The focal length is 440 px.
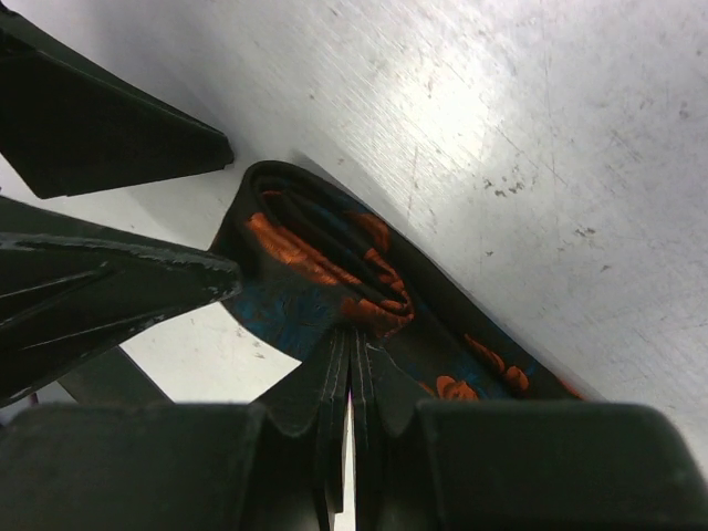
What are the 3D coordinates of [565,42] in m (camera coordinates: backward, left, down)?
(-0.106, -0.053, -0.055)

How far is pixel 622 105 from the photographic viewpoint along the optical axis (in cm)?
10.7

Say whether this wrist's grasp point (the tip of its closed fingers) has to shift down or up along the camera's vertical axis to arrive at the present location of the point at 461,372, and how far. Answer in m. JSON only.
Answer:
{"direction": "down", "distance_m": 0.019}

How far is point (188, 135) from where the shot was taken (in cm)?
16.1

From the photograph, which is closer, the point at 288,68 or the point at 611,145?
the point at 611,145

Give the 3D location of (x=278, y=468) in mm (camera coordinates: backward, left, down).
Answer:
(-35, 6, 17)

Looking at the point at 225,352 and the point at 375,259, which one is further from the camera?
the point at 225,352

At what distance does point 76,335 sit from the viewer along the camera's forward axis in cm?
12.2

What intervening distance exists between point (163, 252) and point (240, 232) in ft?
0.097

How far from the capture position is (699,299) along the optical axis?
11.7cm

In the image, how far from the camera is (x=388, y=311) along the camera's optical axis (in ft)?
0.474

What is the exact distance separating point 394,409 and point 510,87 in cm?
9.1

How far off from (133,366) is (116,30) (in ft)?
0.727

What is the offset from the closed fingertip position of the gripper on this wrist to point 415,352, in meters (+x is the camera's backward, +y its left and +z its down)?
(-0.008, -0.026, 0.013)

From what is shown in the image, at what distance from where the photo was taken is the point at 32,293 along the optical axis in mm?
106

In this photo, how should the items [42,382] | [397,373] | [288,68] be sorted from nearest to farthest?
[397,373] → [42,382] → [288,68]

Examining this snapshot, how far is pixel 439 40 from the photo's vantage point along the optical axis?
0.120 m

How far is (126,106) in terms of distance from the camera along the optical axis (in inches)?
5.82

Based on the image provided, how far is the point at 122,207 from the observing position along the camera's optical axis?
226 mm

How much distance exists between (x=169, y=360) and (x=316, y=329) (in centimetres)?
17.2

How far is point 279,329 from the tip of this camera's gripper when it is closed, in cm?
2.2

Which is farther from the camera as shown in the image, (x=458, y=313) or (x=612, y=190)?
(x=458, y=313)

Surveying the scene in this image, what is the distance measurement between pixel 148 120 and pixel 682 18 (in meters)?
0.156

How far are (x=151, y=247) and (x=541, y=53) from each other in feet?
0.365

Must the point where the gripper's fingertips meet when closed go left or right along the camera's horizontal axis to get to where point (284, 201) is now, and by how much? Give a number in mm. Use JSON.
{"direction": "left", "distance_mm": 20}

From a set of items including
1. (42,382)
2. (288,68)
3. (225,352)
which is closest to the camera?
(42,382)

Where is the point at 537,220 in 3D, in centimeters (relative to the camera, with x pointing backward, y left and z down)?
(-12.9, -5.5, -1.3)
